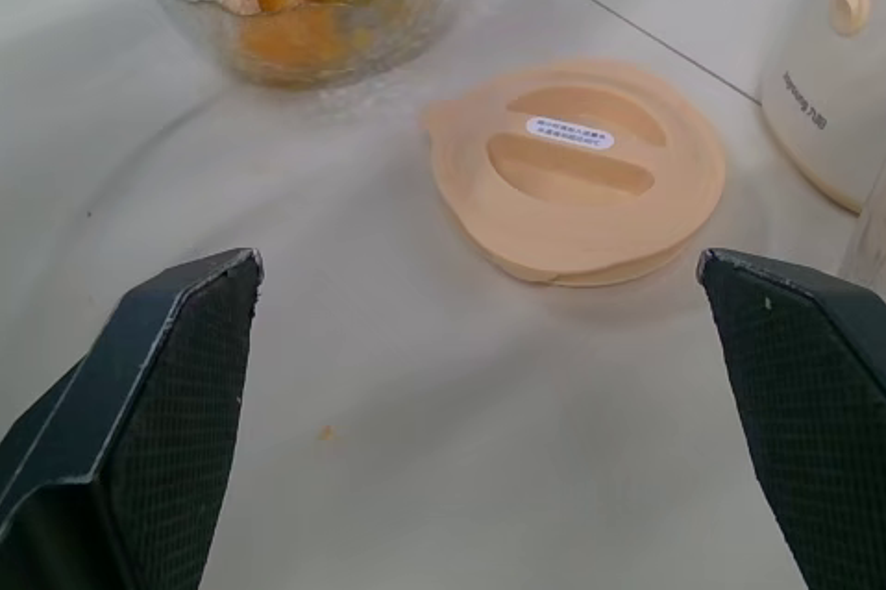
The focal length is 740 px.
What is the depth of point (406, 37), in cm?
40.4
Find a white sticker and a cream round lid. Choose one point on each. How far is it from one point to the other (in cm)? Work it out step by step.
White sticker: pixel (570, 134), depth ~ 32.8 cm
Cream round lid: pixel (579, 171), depth ~ 32.5 cm
Difference in the image plane ~ 1.7 cm
Depth difference = 32.8 - 32.5 = 0.3 cm
Total distance = sqrt(difference in the image plane**2 + depth difference**2) = sqrt(1.7**2 + 0.3**2) = 1.7 cm
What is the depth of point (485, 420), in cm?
26.4
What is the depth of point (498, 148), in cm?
33.3
